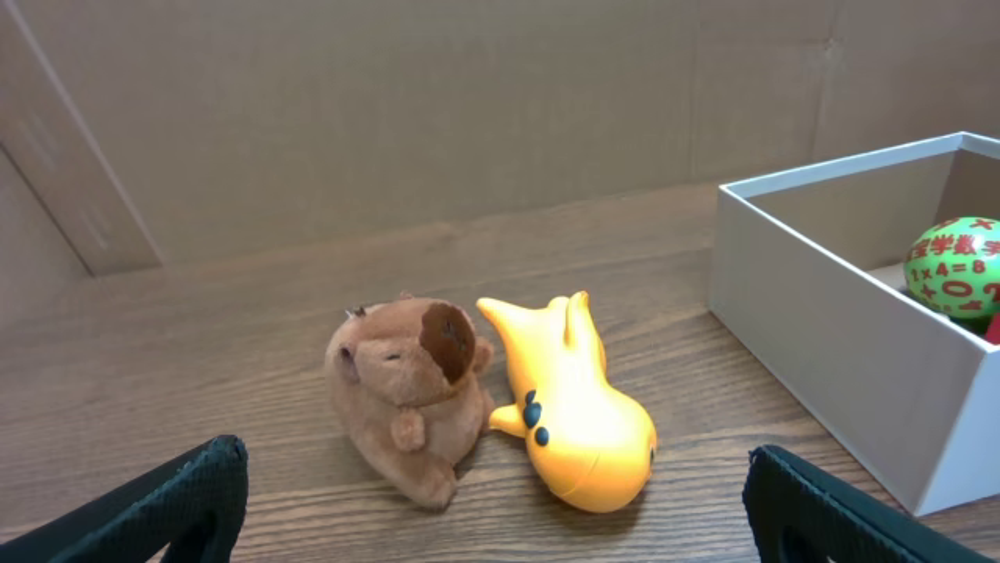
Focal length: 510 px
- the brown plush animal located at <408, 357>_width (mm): 101
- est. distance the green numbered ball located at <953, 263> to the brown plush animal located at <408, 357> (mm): 335
